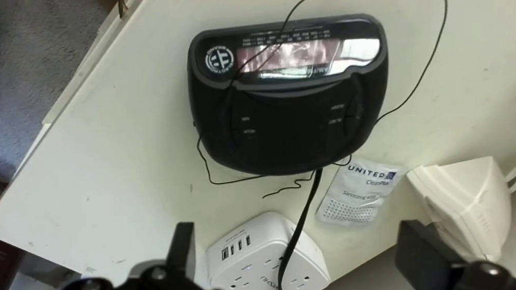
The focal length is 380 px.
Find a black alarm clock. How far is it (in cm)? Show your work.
Position in the image: (288, 86)
Endpoints: (191, 108), (386, 87)
Size in the image = √((386 − 191)² + (108 − 87)²) = 196 px
True size ≈ 13.6 cm
Distance from the camera = focal length × true size ÷ size in the image = 380 × 13.6 ÷ 196 = 26.4 cm
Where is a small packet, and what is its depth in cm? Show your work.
Position in the image: (366, 179)
Endpoints: (336, 223), (378, 163)
Size in the image = √((378 − 336)² + (223 − 163)²) = 73 px
True size ≈ 7.5 cm
Distance from the camera = focal length × true size ÷ size in the image = 380 × 7.5 ÷ 73 = 39.0 cm
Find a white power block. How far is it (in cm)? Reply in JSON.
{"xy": [245, 255], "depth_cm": 36.5}
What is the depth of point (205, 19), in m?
0.259
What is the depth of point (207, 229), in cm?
39.2
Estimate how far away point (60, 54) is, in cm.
92.3
